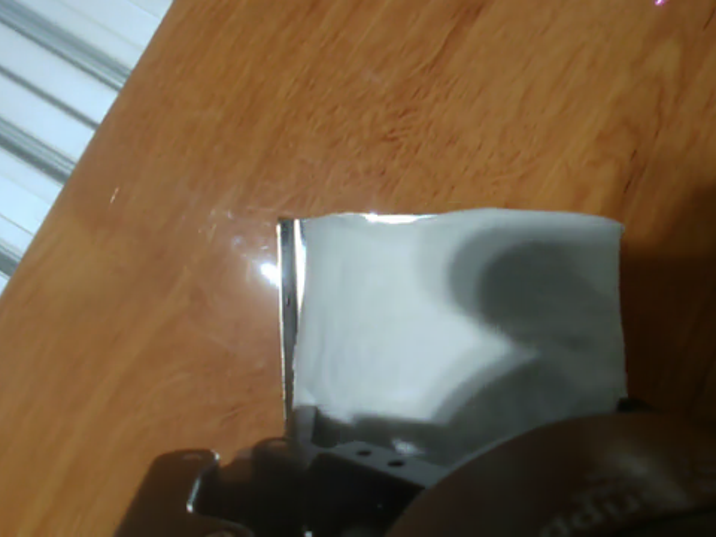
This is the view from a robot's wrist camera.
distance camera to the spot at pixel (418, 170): 28 cm
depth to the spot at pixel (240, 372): 28 cm
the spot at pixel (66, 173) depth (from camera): 28 cm
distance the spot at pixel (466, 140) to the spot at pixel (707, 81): 10 cm
